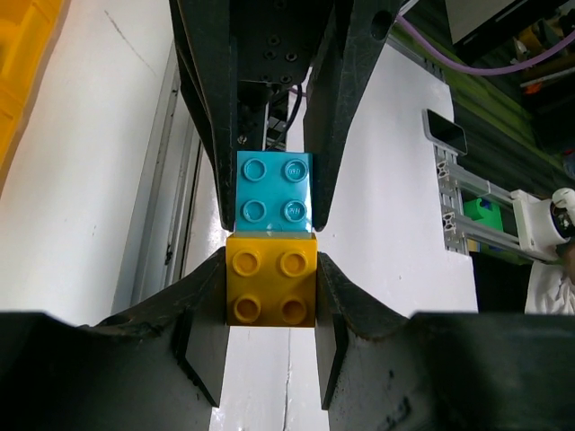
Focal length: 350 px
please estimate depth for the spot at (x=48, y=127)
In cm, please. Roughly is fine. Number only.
37
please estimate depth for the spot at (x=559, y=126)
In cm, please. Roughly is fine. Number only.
380
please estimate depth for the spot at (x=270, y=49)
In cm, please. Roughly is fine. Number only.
16
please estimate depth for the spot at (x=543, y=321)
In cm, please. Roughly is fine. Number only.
3
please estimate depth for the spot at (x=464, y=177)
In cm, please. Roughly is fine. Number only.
79
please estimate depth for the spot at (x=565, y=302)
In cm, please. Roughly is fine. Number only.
87
